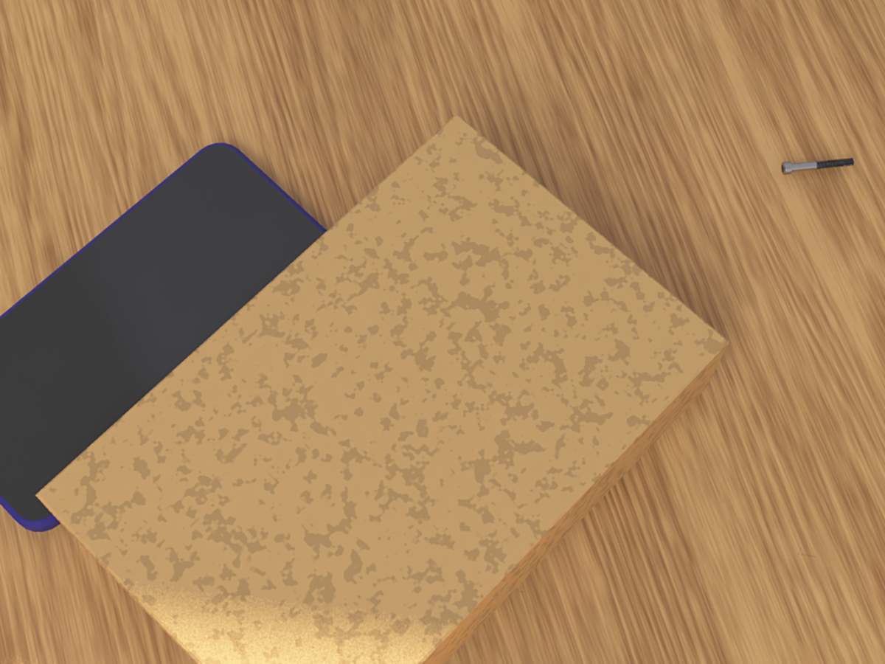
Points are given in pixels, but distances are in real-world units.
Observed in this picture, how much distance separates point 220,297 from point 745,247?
184 millimetres

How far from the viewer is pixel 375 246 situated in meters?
0.465

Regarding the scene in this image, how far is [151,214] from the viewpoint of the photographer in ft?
1.671

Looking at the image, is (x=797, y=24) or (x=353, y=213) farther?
(x=797, y=24)

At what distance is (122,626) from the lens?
463 millimetres

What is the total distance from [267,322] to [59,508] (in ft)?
0.274

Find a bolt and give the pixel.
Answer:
(815, 165)

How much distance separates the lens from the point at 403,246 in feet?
1.525

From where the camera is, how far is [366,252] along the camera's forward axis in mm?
464

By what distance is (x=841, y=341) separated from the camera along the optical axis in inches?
19.76

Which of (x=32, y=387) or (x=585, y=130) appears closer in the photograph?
(x=32, y=387)

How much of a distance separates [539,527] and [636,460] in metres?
0.063

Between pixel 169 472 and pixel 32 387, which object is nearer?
pixel 169 472

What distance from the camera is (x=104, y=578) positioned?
1.539ft

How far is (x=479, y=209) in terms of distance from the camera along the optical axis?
470mm

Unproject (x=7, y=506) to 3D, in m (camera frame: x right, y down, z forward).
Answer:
(-0.140, 0.056, 0.470)

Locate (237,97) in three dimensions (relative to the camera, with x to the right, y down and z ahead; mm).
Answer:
(-75, -86, 537)

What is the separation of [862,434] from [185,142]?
0.846ft
